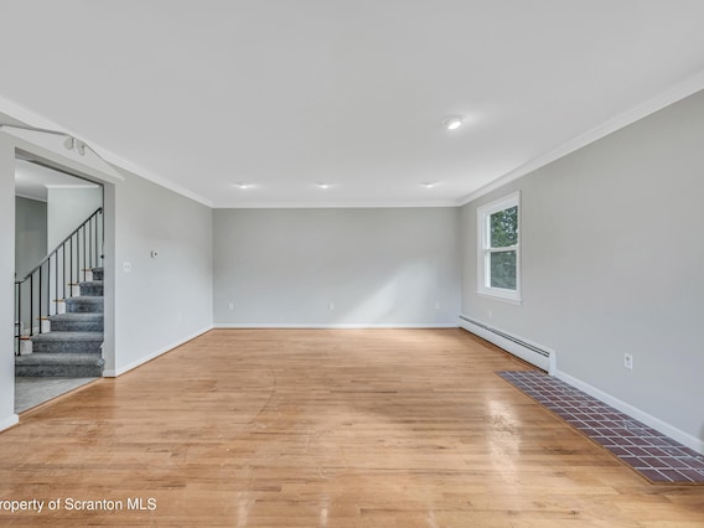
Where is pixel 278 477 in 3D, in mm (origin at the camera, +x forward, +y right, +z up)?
(1754, -429, -1227)

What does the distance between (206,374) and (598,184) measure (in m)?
4.31

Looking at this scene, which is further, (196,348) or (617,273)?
(196,348)

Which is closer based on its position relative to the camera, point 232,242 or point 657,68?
point 657,68

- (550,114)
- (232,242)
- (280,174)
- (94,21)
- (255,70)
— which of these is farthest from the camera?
(232,242)

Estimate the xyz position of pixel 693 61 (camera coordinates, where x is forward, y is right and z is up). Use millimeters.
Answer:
(1917, 1984, 1184)

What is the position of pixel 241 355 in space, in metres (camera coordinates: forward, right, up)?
(4.16, -1.53, -1.25)

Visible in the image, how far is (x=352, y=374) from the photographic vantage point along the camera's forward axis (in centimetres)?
347

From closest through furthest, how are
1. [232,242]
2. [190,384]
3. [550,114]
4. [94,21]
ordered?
[94,21], [550,114], [190,384], [232,242]

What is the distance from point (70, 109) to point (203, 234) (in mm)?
3328

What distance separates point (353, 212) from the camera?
594cm

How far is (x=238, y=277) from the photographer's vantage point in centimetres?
584

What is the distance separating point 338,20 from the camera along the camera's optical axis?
1474 mm

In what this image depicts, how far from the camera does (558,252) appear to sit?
3.38 m

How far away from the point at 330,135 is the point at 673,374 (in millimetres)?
3140

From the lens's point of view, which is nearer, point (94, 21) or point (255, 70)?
point (94, 21)

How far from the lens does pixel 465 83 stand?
2051 mm

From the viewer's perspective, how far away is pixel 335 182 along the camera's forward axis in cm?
448

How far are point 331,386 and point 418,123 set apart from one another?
8.48 feet

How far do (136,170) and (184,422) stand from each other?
2.92 metres

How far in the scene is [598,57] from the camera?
72.3 inches

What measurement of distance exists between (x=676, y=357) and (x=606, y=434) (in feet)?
2.31

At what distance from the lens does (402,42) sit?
1.64 m
